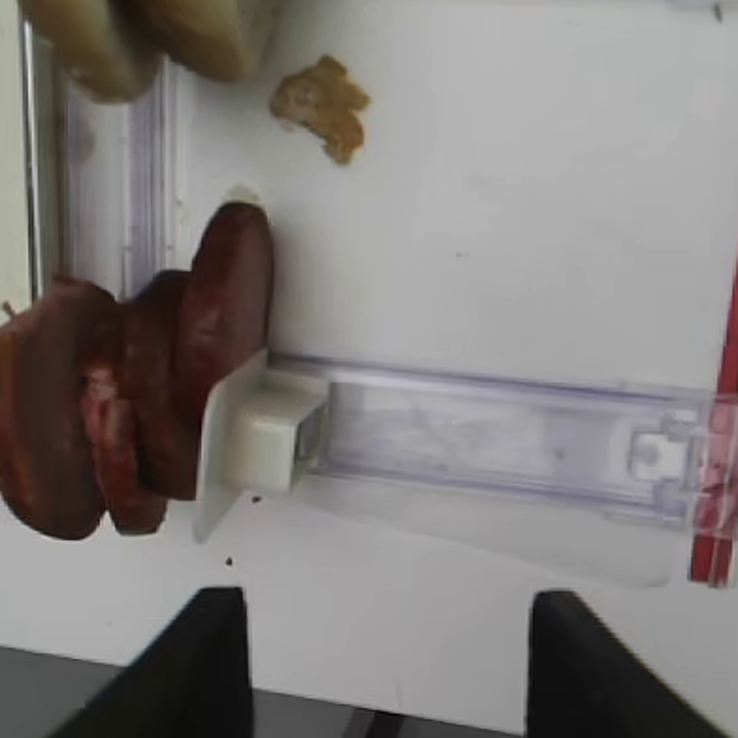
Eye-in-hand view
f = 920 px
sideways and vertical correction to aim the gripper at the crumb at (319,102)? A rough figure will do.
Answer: left: 0.02m, up: 0.06m
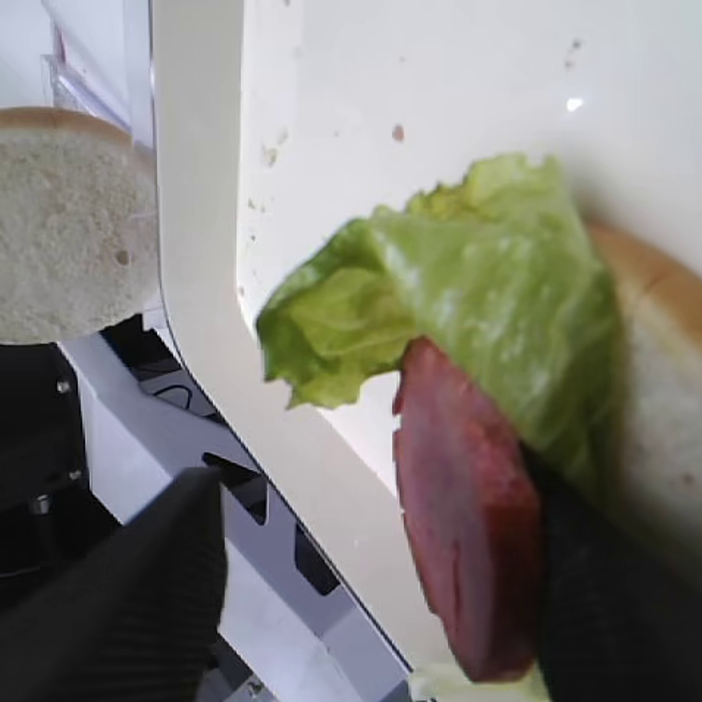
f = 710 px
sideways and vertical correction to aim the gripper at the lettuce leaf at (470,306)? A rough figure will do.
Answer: right: 0.01m, up: 0.04m
